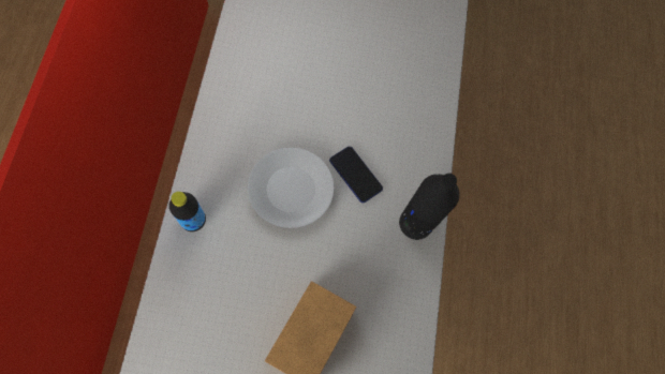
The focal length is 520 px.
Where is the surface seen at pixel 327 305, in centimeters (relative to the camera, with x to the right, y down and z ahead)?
(-1.0, 26.8, 116.5)

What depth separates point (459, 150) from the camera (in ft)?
7.012

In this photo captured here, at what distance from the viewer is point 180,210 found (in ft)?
3.777

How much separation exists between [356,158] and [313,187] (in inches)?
5.39

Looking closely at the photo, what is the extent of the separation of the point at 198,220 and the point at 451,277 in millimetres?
1084

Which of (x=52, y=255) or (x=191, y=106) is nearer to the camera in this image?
(x=52, y=255)

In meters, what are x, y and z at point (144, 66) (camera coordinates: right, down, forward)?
(-0.594, -0.379, 1.703)

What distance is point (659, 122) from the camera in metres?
2.246

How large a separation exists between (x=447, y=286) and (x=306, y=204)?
0.869m

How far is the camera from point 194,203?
3.846 ft

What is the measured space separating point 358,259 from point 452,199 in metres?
0.317

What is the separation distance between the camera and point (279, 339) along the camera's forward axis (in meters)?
1.135

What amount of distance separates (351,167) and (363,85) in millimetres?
251

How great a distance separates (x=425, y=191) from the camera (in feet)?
3.548

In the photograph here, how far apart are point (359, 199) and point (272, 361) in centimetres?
44.5

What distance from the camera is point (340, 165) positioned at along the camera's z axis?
1350 millimetres

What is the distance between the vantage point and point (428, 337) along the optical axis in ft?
4.012

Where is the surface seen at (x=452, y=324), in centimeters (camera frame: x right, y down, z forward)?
(44.3, 50.8, 189.3)

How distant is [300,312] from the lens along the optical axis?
1.157 m
